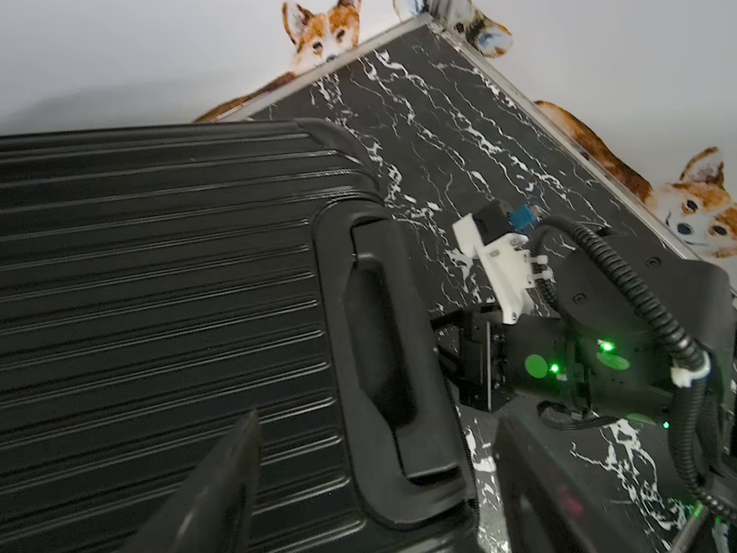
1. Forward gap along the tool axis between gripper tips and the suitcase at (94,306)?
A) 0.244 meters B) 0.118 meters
B
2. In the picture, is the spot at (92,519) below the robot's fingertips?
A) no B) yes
B
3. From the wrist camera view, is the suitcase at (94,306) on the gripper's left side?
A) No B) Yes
B
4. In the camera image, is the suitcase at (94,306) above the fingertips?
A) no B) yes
B
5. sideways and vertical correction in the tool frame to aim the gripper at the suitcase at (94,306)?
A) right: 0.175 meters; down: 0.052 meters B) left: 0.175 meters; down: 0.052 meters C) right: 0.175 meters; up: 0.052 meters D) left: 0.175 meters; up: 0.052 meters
B
